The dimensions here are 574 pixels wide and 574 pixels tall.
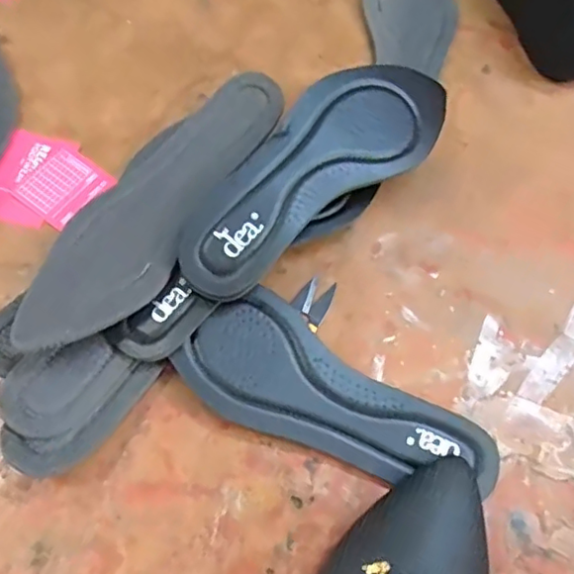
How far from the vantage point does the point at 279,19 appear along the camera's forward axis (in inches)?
19.65

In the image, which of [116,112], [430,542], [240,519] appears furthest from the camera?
[116,112]

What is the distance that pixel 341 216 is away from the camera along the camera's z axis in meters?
0.408

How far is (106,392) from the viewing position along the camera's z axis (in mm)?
353

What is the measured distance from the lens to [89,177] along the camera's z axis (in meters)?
0.431

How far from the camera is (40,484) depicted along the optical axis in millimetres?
345

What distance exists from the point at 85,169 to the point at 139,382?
0.171 meters

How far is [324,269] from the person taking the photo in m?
0.411

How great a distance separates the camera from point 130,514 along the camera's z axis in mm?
340

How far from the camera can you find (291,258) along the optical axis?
1.347 ft

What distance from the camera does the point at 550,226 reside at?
437 mm

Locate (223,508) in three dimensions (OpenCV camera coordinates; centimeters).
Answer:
(-3.7, 12.8, 34.3)

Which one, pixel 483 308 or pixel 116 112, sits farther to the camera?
pixel 116 112

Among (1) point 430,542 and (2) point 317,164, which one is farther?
(2) point 317,164

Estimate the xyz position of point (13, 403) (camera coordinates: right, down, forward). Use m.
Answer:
(-0.155, 0.066, 0.338)

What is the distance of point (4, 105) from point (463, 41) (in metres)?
0.371

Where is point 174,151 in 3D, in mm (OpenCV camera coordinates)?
(-78, -94, 413)

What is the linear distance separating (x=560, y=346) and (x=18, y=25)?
48.3 cm

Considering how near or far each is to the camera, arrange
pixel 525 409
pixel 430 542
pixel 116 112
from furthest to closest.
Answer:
pixel 116 112
pixel 525 409
pixel 430 542

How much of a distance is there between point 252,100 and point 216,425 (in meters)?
0.223

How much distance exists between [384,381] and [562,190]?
210mm

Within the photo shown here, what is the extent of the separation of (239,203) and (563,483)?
0.259 m

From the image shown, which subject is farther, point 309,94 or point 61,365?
point 309,94
